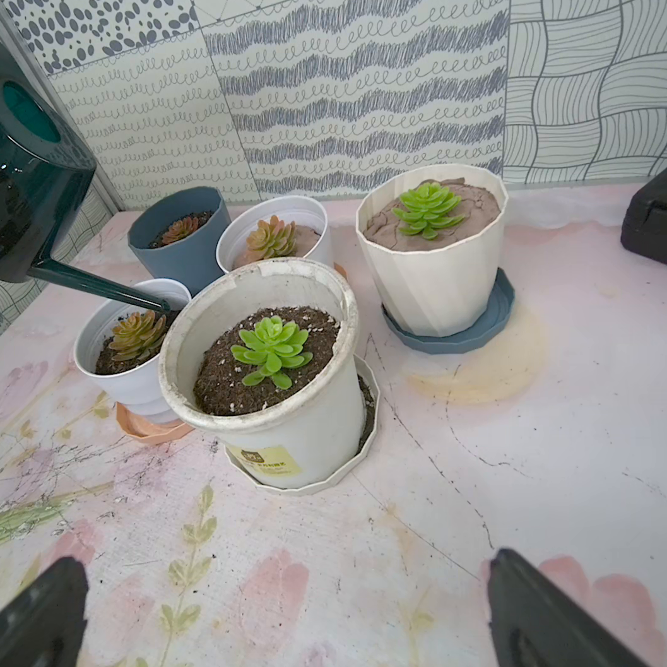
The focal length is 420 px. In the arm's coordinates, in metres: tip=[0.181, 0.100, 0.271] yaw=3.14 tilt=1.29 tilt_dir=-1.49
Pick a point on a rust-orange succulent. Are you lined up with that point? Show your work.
Rust-orange succulent: at (137, 335)
Going straight down, the gripper lands: below the image
Gap right in the image ≈ -0.202 m
Gap up in the image ≈ 0.284 m
Image right, in the arm's axes = (cos(yaw), sin(yaw)) = (cos(3.14), sin(3.14)) = (-1.000, 0.002)
Image up, in the arm's axes = (-sin(yaw), cos(yaw)) = (-0.002, -1.000)
Move = gap right * image right + gap up * image up = -0.202 * (-1.000, 0.002) + 0.284 * (-0.002, -1.000) = (0.201, -0.284) m
Goal = tip + move = (0.181, 0.100) + (0.201, -0.284) = (0.382, -0.184) m
Distance to move = sqrt(0.201^2 + (-0.284)^2) = 0.348 m
Lined up (within 0.02 m)? 0.348 >= 0.02, so no
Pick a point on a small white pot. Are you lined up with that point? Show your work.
Small white pot: at (126, 385)
Going straight down, the gripper lands: below the image
Gap right in the image ≈ -0.202 m
Gap up in the image ≈ 0.227 m
Image right, in the arm's axes = (cos(yaw), sin(yaw)) = (cos(3.14), sin(3.14)) = (-1.000, 0.002)
Image up, in the arm's axes = (-sin(yaw), cos(yaw)) = (-0.002, -1.000)
Move = gap right * image right + gap up * image up = -0.202 * (-1.000, 0.002) + 0.227 * (-0.002, -1.000) = (0.202, -0.227) m
Goal = tip + move = (0.181, 0.100) + (0.202, -0.227) = (0.383, -0.127) m
Distance to move = sqrt(0.202^2 + (-0.227)^2) = 0.304 m
Lined up (within 0.02 m)? 0.304 >= 0.02, so no
